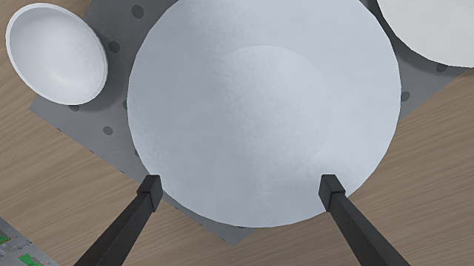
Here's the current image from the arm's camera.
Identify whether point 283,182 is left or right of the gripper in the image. right
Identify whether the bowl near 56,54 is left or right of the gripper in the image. left
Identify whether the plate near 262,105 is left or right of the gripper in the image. right
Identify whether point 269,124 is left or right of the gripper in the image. right
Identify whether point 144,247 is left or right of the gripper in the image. left
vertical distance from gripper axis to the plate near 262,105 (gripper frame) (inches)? up: 0.5
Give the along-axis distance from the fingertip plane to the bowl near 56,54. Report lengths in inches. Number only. 4.4
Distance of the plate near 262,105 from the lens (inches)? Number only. 9.2
